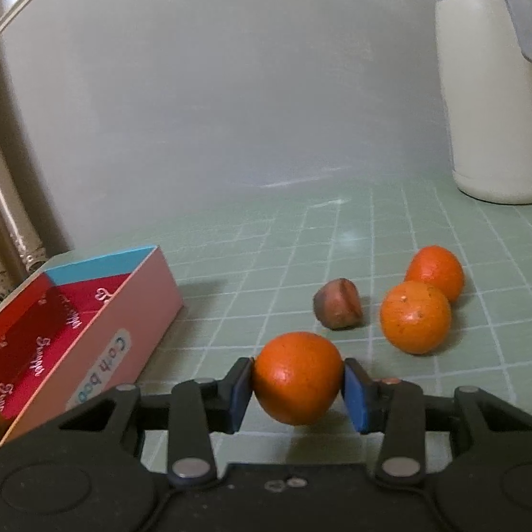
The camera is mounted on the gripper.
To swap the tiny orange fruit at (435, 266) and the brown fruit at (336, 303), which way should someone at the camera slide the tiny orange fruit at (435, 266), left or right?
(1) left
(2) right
1
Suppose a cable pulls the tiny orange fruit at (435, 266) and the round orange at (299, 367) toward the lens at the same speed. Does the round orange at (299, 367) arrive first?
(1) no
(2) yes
2
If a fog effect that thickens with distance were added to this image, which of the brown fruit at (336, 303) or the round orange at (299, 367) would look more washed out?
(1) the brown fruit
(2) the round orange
1
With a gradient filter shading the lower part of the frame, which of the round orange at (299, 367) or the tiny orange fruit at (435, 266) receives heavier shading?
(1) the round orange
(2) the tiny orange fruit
1
